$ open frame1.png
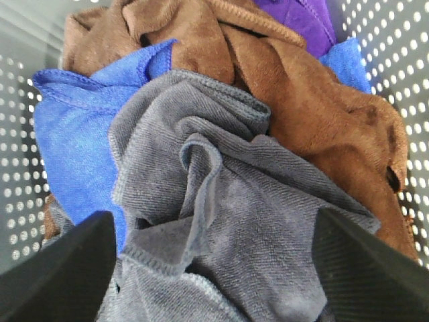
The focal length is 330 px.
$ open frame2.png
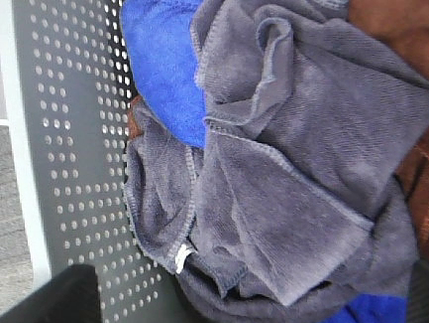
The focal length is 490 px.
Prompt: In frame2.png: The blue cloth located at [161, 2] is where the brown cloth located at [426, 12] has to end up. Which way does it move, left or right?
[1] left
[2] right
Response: [1] left

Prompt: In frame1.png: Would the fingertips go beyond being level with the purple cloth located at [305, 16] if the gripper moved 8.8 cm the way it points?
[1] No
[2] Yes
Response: [1] No

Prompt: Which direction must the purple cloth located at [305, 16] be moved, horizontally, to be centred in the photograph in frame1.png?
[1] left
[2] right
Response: [1] left

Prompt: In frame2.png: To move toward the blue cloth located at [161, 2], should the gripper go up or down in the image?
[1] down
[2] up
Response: [2] up

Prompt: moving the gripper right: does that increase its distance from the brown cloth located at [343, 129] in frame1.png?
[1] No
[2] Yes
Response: [1] No

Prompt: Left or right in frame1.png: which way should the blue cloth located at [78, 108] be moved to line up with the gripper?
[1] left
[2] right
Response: [2] right

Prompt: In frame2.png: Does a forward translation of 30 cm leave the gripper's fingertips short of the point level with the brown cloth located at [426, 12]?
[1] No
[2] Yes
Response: [1] No

